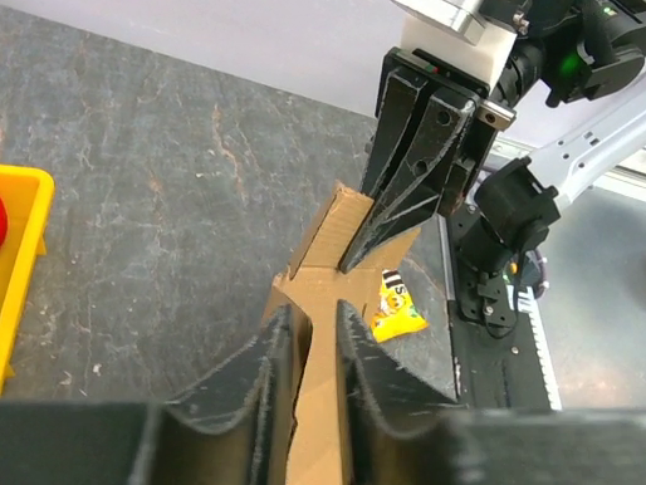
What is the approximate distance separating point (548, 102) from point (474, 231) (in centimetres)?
26.4

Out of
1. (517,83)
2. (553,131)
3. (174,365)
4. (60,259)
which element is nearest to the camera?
(517,83)

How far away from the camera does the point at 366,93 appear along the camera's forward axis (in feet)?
2.688

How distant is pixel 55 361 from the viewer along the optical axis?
41.9 cm

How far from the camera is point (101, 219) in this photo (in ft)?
1.712

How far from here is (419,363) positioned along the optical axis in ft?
1.739

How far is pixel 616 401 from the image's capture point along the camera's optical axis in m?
0.573

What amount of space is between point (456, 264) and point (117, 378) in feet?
1.360

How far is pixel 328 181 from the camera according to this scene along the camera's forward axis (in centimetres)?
67.0

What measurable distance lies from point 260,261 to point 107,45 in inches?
16.64

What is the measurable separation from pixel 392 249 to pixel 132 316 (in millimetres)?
262

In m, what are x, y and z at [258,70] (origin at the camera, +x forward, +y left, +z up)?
(0.799, 0.105, 0.278)

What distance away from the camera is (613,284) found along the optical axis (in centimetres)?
70.9

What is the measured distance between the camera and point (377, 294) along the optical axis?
396 mm

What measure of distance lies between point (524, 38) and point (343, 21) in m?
0.483

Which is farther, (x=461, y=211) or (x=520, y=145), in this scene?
(x=520, y=145)

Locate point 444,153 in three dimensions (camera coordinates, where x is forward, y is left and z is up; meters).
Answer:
(0.276, -0.068, 0.049)

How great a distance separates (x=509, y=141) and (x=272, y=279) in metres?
0.551

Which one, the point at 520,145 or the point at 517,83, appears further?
the point at 520,145

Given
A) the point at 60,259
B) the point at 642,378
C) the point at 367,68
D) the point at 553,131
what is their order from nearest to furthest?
the point at 60,259, the point at 642,378, the point at 367,68, the point at 553,131

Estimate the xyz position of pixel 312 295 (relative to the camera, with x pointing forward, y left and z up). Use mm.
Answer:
(295, 6, -32)

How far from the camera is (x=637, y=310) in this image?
2.257 ft

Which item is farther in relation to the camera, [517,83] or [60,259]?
[60,259]
